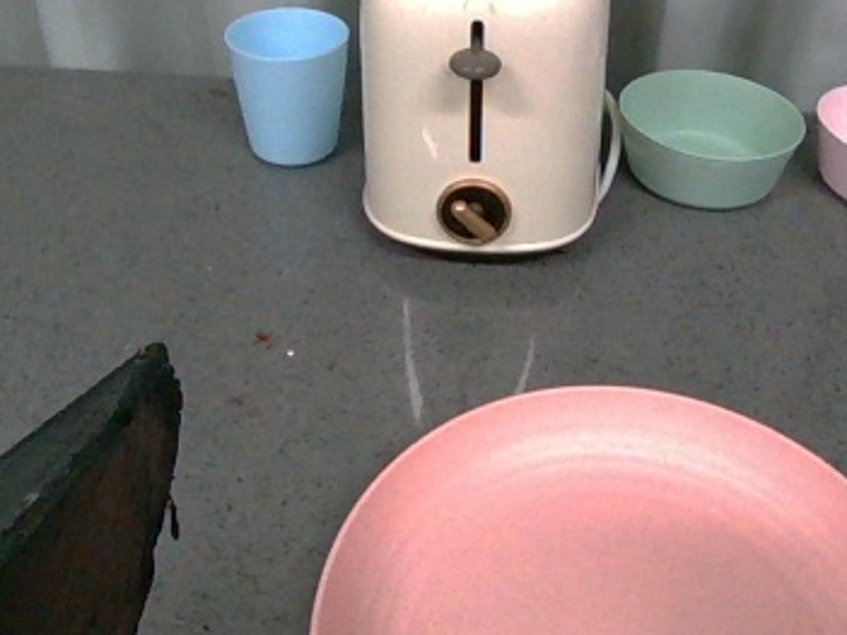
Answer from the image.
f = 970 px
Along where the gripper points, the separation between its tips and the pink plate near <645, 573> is 7.0 in.
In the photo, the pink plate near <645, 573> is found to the right of the gripper.
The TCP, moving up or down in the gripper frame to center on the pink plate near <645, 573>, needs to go 10.2 in down.
